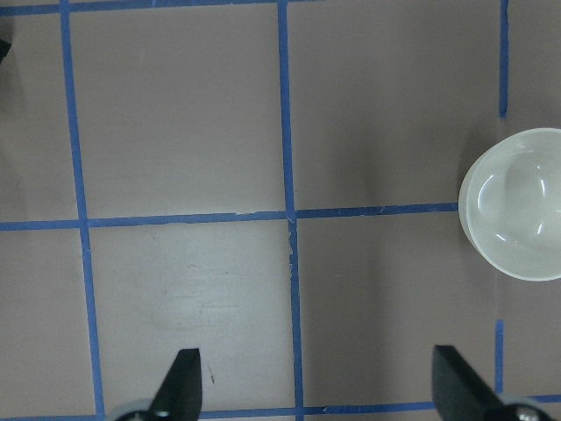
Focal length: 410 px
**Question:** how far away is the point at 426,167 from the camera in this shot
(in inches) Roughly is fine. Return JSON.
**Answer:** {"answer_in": 18}

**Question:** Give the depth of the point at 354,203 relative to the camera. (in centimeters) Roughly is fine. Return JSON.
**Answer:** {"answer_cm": 47}

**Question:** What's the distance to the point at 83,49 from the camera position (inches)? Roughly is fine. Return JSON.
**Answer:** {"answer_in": 18}

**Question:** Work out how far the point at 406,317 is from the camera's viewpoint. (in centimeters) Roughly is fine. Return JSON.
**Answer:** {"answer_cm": 48}

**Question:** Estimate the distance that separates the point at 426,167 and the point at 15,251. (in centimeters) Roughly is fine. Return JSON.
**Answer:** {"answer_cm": 48}

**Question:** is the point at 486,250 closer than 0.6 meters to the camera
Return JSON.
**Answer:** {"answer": true}

